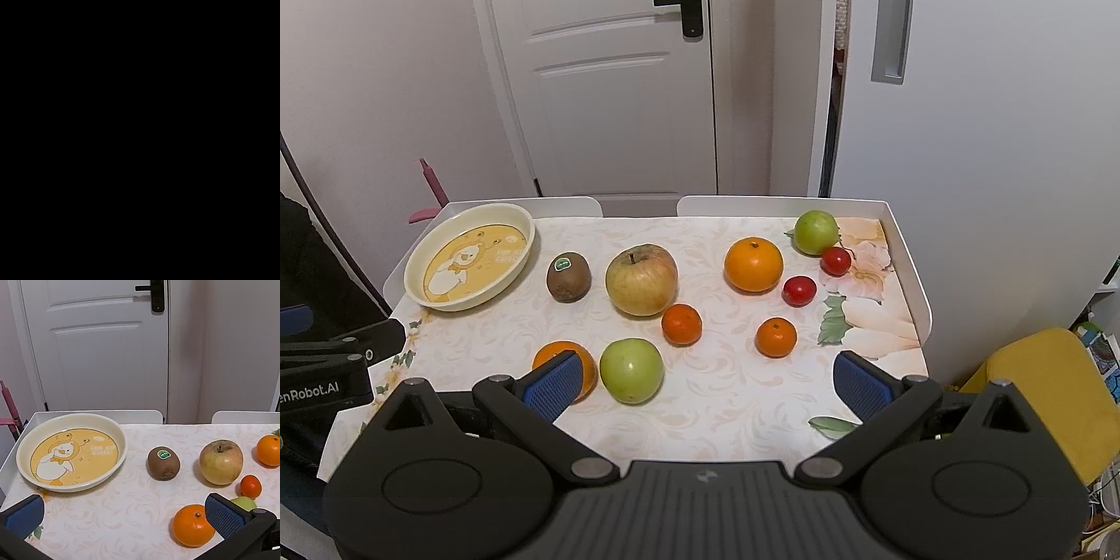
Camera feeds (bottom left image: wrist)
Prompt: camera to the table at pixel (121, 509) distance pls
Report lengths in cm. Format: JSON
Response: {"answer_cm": 36.6}

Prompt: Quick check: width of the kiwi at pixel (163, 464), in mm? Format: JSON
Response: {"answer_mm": 54}

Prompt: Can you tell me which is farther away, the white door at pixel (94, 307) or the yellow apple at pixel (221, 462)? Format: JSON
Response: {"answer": "white door"}

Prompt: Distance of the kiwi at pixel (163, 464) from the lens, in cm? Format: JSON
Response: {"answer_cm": 39.0}

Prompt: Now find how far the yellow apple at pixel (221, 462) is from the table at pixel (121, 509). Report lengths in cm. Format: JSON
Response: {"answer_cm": 16.5}

